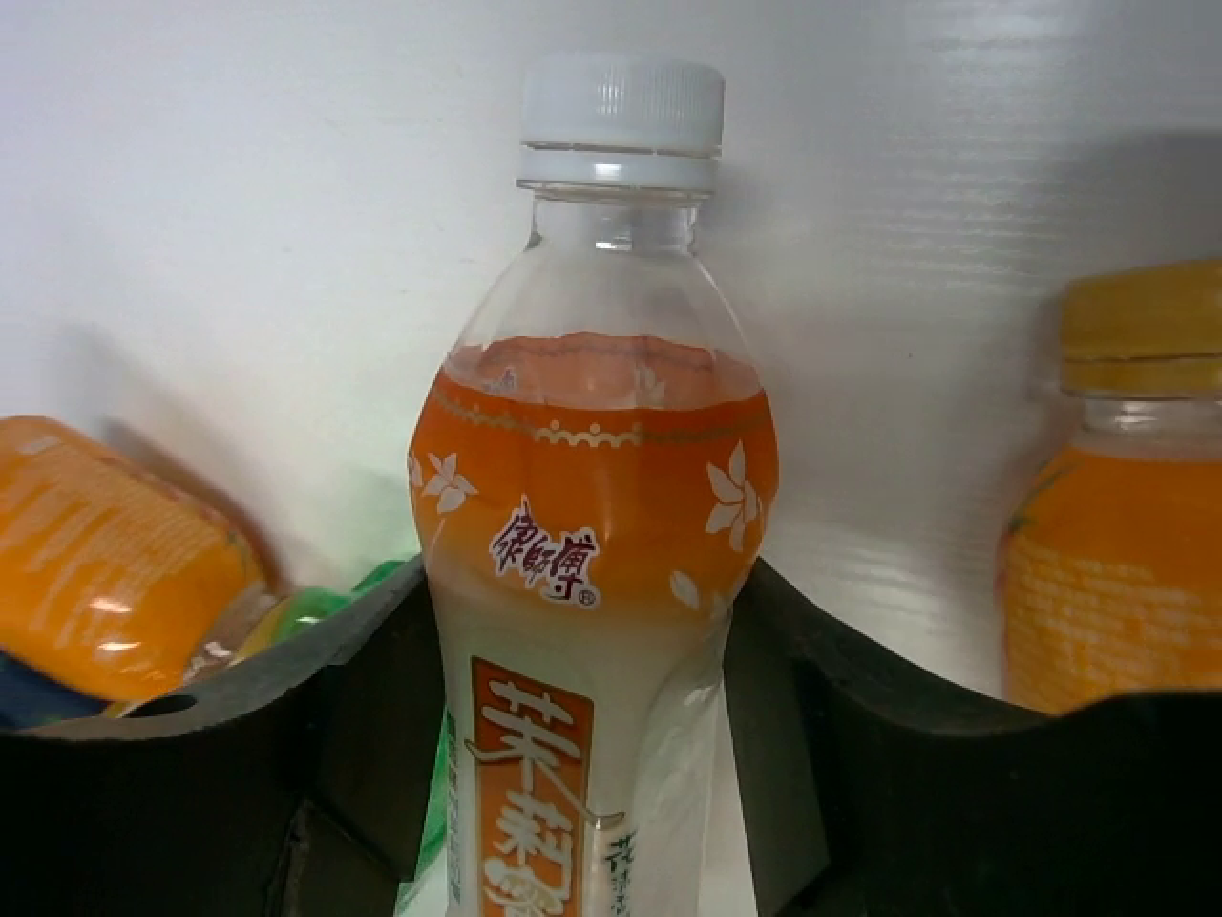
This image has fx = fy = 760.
> Which side of the yellow cap @ <1138, 329> needs a block so the white cap @ <608, 119> can't slide sideways into it, left or right, from the camera's view?
Left.
> Sliding the yellow cap @ <1138, 329> away from the white-capped orange bottle @ <592, 457>? Push it left or right, as the camera sees it?
Right.
